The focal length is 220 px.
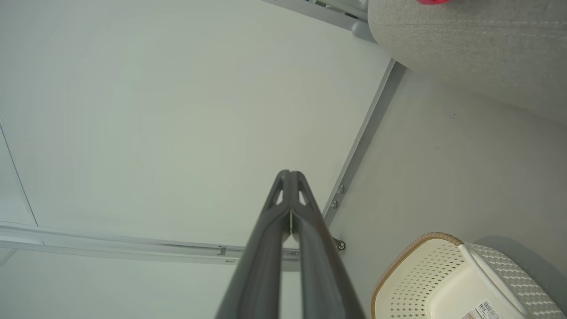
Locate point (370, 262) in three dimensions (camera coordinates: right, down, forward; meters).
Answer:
(0.280, 0.336, 0.694)

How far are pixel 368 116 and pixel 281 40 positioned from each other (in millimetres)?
369

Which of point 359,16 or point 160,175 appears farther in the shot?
point 160,175

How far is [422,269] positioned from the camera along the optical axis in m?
0.414

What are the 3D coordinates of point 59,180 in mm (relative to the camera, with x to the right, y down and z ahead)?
(-781, 75, 714)

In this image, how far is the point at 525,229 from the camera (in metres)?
0.333

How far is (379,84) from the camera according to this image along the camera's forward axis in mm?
679

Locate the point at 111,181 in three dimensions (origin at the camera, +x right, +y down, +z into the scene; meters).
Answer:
(-0.610, 0.083, 0.749)

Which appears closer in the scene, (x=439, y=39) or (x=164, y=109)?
(x=439, y=39)

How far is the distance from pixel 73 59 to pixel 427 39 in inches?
31.55

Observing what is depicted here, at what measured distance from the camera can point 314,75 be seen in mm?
647

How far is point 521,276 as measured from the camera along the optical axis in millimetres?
296

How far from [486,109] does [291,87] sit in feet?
1.542

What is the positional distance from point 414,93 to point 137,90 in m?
0.810

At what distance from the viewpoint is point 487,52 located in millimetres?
160

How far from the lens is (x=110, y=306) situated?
65.4cm

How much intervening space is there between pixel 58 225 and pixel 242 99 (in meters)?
0.901

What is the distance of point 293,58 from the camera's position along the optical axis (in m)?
0.619

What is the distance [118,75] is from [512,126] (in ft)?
3.037

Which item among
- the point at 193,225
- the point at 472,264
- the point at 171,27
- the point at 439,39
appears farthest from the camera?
the point at 193,225

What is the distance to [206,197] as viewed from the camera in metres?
0.832

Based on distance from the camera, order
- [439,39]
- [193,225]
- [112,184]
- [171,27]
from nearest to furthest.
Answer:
[439,39] < [171,27] < [112,184] < [193,225]

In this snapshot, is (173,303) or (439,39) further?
(173,303)
